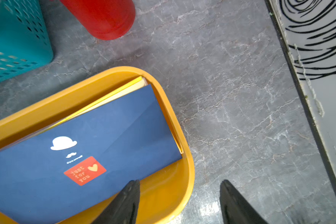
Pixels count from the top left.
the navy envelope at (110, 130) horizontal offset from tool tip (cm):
left 7.8
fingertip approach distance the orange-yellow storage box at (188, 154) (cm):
4.1
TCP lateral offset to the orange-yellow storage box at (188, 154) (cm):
right 0.8
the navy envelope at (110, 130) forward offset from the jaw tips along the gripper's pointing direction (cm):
5.8
